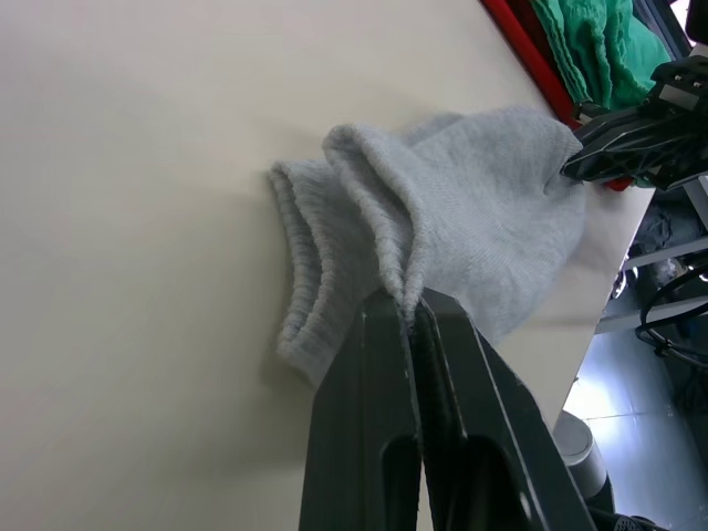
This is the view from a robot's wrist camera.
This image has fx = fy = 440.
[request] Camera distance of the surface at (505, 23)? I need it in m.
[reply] 0.315 m
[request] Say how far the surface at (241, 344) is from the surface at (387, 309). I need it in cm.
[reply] 4.9 cm
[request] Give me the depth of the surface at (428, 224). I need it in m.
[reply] 0.098 m
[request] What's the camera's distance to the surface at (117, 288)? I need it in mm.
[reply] 99 mm
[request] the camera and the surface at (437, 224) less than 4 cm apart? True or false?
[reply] false
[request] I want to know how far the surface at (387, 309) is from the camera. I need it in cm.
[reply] 7.8 cm
